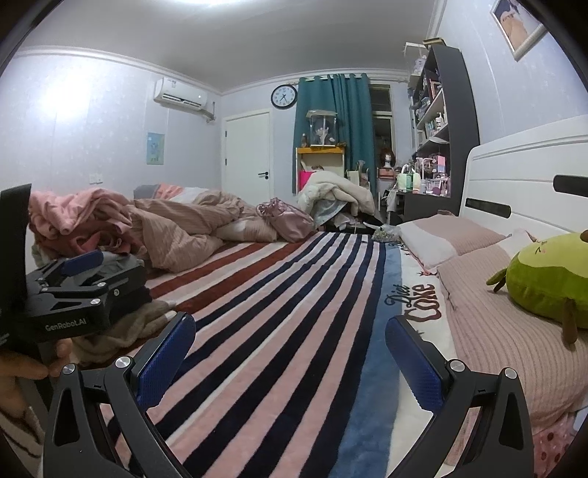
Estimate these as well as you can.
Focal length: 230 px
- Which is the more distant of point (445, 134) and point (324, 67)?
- Point (324, 67)
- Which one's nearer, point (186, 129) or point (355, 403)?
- Point (355, 403)
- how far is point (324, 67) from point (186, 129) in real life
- 2.14 m
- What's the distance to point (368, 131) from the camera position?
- 2.47 m
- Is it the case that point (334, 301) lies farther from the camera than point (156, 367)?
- Yes
